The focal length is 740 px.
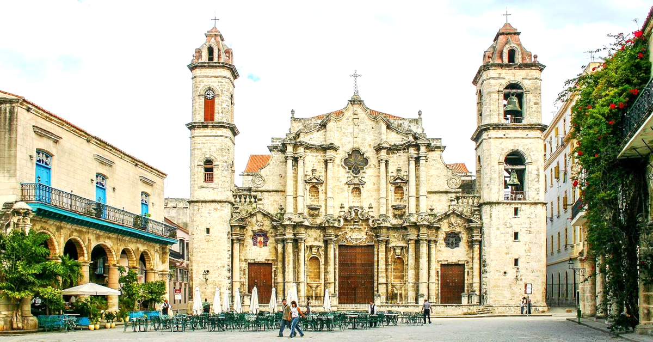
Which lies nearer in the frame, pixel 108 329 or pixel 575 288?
pixel 108 329

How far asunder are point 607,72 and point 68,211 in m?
20.6

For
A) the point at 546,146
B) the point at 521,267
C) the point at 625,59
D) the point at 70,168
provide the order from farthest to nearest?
the point at 546,146 > the point at 521,267 > the point at 70,168 > the point at 625,59

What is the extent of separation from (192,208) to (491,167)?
731 inches

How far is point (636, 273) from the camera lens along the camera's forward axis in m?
25.2

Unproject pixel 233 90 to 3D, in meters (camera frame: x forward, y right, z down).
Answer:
(48.97, -6.13, -5.30)

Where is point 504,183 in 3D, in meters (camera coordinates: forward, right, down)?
(45.81, 11.01, 0.76)

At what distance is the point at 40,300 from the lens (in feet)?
97.3

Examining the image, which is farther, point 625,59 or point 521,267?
point 521,267

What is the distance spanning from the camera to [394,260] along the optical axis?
47.2 meters

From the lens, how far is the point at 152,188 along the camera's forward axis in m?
42.1

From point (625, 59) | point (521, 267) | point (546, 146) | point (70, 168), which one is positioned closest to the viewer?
point (625, 59)

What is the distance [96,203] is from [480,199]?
80.8ft

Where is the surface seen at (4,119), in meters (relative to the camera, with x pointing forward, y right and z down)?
(27.02, -11.75, -1.87)

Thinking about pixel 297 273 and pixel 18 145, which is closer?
pixel 18 145

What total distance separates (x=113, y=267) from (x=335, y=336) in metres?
12.6

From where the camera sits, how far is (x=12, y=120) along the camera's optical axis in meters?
27.1

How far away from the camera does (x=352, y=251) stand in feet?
156

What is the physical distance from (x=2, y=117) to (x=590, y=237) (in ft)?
71.7

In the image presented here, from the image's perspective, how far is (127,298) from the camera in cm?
3512

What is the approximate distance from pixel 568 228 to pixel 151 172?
27844mm

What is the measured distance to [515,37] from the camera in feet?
154

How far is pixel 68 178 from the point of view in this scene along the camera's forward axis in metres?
31.2
